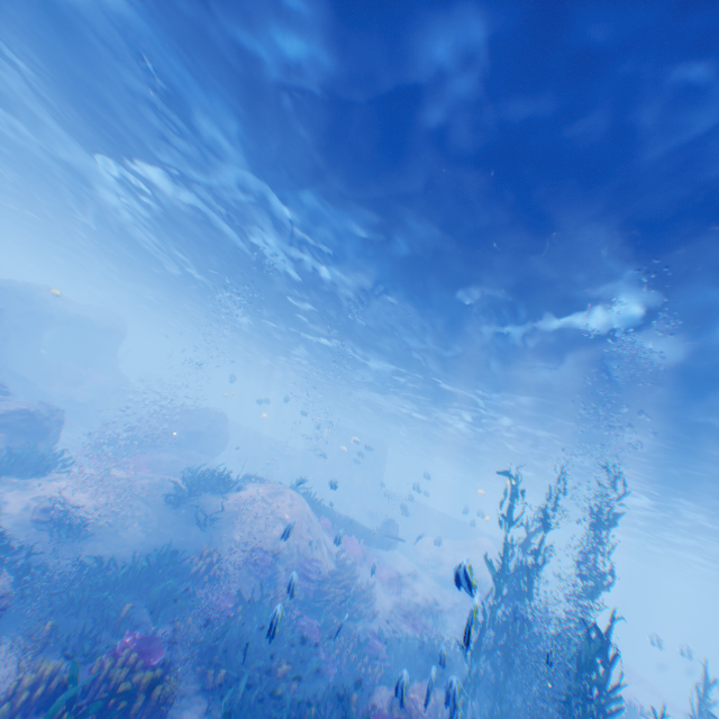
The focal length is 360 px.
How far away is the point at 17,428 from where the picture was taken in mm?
14938

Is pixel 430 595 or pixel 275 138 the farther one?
pixel 430 595

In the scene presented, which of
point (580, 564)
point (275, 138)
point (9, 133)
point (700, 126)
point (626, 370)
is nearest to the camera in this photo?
point (700, 126)

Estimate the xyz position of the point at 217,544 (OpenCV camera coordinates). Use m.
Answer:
(-5.19, 6.74, 13.12)

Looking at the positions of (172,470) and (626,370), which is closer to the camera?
(626,370)

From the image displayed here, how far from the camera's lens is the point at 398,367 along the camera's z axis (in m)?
22.8

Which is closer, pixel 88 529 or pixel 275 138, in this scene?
pixel 275 138

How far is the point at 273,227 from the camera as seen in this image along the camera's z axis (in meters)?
14.3

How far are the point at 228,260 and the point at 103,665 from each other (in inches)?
654

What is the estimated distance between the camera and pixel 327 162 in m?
10.1

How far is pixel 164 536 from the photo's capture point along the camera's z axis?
12.6 meters

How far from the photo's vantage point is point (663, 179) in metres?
6.88

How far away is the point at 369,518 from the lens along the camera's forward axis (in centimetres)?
3656

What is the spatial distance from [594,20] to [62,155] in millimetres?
20915

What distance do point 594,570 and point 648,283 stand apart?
26.2ft

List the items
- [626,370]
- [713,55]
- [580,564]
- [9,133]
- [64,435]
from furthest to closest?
[64,435] → [9,133] → [626,370] → [580,564] → [713,55]

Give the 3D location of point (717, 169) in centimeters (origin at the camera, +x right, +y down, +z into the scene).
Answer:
(634, -337, 637)

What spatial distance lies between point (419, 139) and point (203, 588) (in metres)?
14.1

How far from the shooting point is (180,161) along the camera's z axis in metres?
13.0

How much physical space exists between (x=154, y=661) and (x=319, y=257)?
42.7ft

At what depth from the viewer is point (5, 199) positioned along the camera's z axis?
26.6 meters

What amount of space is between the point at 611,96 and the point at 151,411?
98.7ft

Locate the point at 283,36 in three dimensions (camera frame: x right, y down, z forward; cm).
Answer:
(-159, -676, 752)
